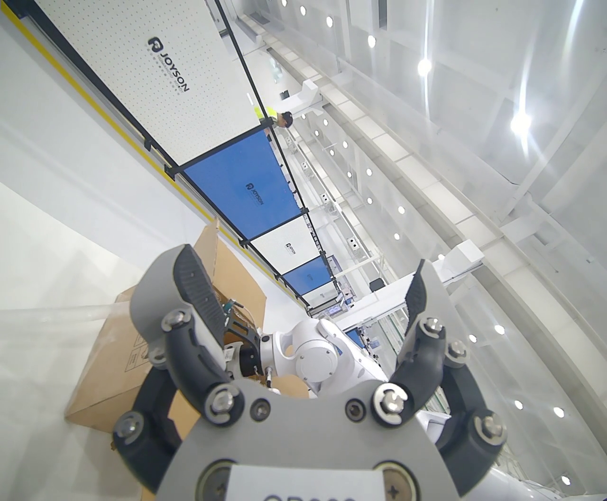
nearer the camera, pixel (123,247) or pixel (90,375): Pixel (90,375)
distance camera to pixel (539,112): 5.19 metres
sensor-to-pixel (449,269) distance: 7.15 metres
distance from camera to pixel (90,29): 1.28 metres
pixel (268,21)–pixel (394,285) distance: 15.86 metres
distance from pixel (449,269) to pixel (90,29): 8.58 metres
